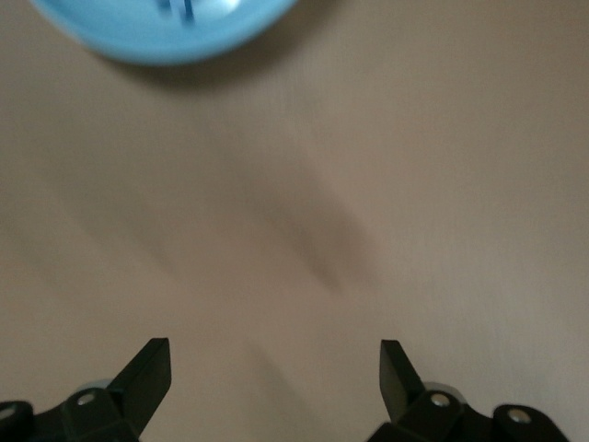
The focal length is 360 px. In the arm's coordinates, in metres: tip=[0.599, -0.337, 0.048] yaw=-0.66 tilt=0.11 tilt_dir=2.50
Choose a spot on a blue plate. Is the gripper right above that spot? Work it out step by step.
Blue plate: at (138, 41)
Going straight down, the gripper lands at: (290, 318)
Gap right in the picture ≈ -0.079 m
Gap up in the picture ≈ 0.160 m
Picture right, in the arm's axes = (cos(yaw), sin(yaw)) = (cos(-0.66), sin(-0.66)) = (0.790, -0.613)
Picture up, in the arm's axes = (-sin(yaw), cos(yaw)) = (0.613, 0.790)
Move = gap right × picture right + gap up × picture up = -0.079 × (0.790, -0.613) + 0.160 × (0.613, 0.790) = (0.036, 0.175) m
Goal = tip + move = (0.599, -0.337) + (0.036, 0.175) = (0.635, -0.162) m
Distance to move = √(0.036² + 0.175²) = 0.179 m
Lined up (within 0.02 m)? 0.179 ≥ 0.02, so no
